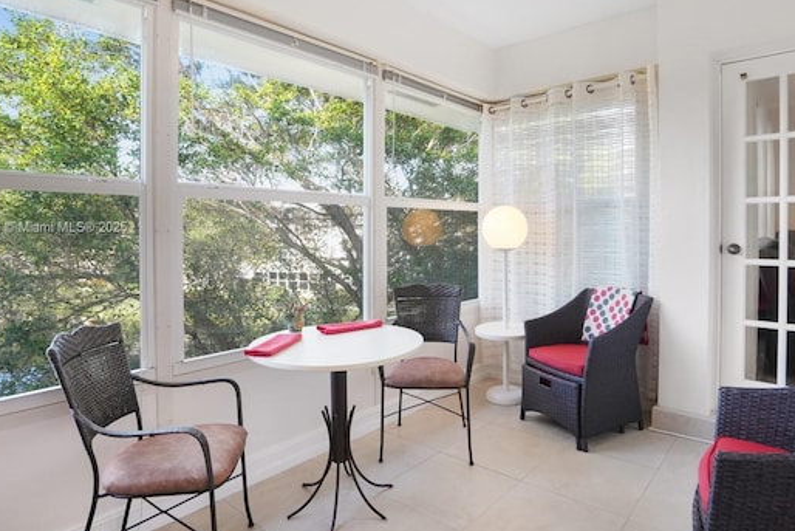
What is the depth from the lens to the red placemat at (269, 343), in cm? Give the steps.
Opposite edges: (249, 357), (298, 331)
True size parallel to the image plane: about 24.2 cm
Apparent size = sqrt((298 - 249)^2 + (357 - 331)^2) = 55 px
Focal length: about 450 px
Depth = focal length * true size / apparent size = 450 * 24.2 / 55 = 198.0 cm
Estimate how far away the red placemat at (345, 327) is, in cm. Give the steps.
Opposite edges: (317, 330), (383, 324)
True size parallel to the image plane: about 33.5 cm
Apparent size = sqrt((383 - 317)^2 + (330 - 324)^2) = 66 px
Depth = focal length * true size / apparent size = 450 * 33.5 / 66 = 228.4 cm
